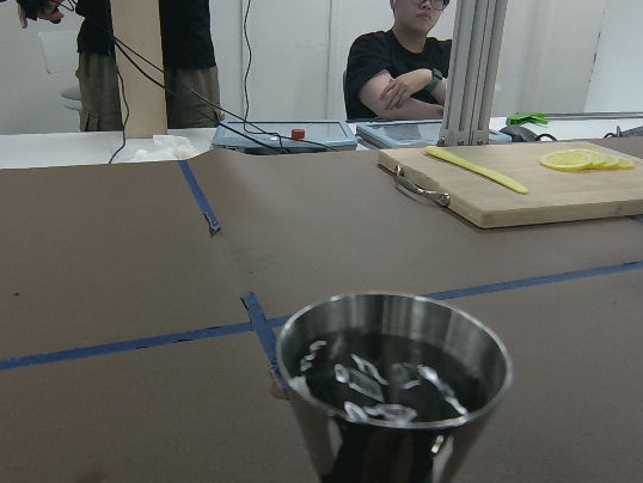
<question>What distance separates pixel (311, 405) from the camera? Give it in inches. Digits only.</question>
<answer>6.3</answer>
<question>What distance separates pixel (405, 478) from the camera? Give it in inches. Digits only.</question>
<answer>6.1</answer>
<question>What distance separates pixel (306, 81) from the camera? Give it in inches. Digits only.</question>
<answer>104.7</answer>
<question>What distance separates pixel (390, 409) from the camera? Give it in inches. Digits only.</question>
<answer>7.2</answer>
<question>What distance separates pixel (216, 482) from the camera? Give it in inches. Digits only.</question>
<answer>9.1</answer>
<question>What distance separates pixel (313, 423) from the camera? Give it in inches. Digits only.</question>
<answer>6.4</answer>
